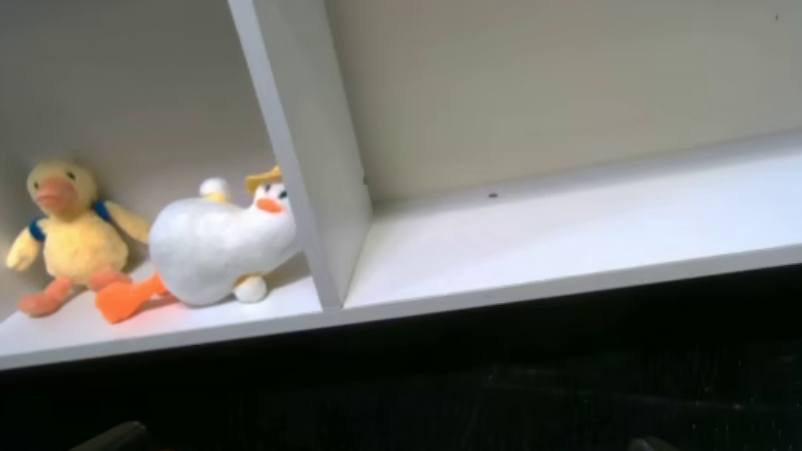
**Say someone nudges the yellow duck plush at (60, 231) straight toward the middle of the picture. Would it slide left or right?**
right

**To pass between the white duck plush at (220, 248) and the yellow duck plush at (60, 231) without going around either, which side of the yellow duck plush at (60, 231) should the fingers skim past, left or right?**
right

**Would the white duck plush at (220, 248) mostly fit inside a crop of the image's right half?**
no

